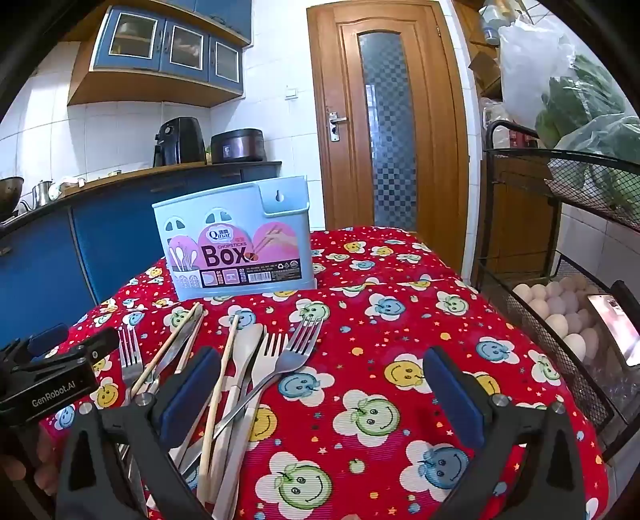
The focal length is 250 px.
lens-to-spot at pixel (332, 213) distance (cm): 145
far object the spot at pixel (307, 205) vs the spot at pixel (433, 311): spot at pixel (307, 205)
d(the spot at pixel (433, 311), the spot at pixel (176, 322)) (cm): 27
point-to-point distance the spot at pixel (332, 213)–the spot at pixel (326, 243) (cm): 105
